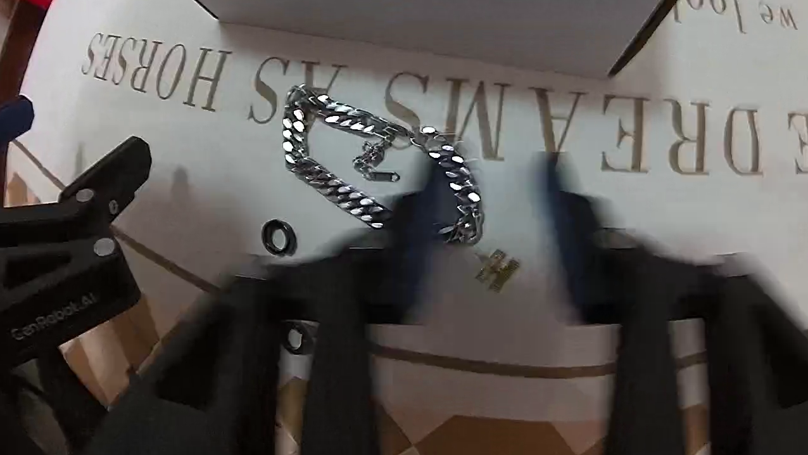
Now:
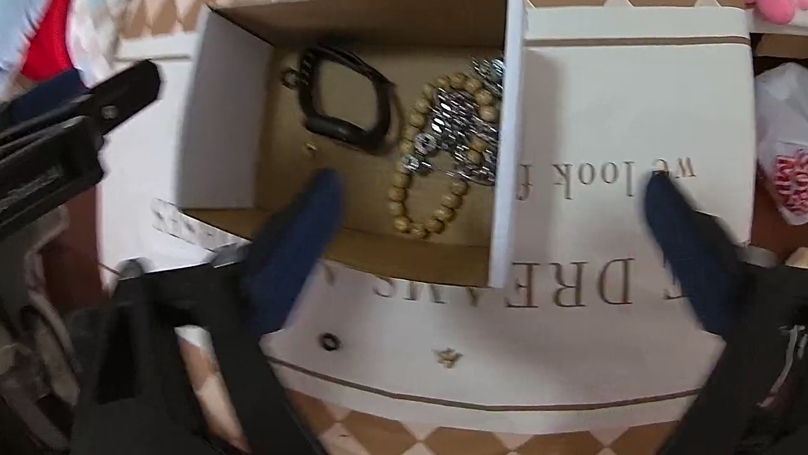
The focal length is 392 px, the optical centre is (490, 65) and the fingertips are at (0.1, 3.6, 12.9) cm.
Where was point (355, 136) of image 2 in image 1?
out of view
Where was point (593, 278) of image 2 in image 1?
[718, 130]
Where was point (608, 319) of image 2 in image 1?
[742, 195]
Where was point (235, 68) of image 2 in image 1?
out of view
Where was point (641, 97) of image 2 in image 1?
out of view
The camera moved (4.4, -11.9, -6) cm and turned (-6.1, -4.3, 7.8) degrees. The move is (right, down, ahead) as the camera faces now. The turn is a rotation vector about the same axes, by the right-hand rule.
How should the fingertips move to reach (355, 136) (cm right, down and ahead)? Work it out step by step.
Same point in image 1: out of view, so can't triangulate
Estimated depth ≈ 19.1 cm
Right of the camera ≈ -7.0 cm
Down from the camera ≈ 3.6 cm
Offset = (right, down, depth) - fingertips = (-7.0, 3.6, 19.1) - (0.1, 3.6, 12.9) = (-7.1, 0.0, 6.2) cm
Between the fingers? no
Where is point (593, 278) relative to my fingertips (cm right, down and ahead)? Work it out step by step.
Same point in image 1: (718, 130)
Lens distortion: too large to triangulate
Estimated depth ≈ 18.8 cm
Right of the camera ≈ 5.7 cm
Down from the camera ≈ 11.8 cm
Offset = (right, down, depth) - fingertips = (5.7, 11.8, 18.8) - (0.1, 3.6, 12.9) = (5.6, 8.2, 5.9) cm
Between the fingers? no
